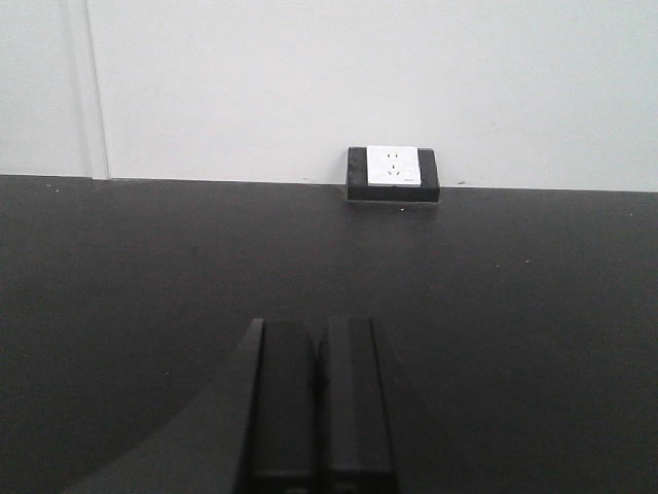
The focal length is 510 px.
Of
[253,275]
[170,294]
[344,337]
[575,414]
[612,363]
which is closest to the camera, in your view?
[344,337]

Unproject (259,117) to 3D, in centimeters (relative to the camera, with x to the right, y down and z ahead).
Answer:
(-9.6, -18.0, 84.7)

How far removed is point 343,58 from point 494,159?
1.001 feet

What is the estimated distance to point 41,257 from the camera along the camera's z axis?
0.581m

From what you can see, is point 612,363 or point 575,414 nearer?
point 575,414

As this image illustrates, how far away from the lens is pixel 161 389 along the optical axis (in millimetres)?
379

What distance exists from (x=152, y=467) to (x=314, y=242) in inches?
22.75

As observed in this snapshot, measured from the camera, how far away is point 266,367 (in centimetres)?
9.8

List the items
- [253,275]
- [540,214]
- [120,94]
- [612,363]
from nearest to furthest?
[612,363], [253,275], [540,214], [120,94]

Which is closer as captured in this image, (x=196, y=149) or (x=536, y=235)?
(x=536, y=235)

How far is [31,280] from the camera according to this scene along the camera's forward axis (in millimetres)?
532

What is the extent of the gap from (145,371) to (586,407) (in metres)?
0.332

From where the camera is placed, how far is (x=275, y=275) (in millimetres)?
558

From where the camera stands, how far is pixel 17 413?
0.352 m

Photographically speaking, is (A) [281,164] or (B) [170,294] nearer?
(B) [170,294]

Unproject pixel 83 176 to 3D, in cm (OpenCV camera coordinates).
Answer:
(-40.5, -8.6, 88.8)

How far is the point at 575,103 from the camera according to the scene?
827 millimetres

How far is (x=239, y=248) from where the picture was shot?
2.040 feet

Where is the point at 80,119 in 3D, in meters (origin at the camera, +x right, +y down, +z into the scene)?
(-0.394, -0.177, 0.854)

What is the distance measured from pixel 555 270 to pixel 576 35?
1.366 feet

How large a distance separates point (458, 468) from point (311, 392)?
0.029m

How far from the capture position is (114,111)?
84.7 centimetres

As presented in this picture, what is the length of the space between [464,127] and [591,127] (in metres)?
0.206
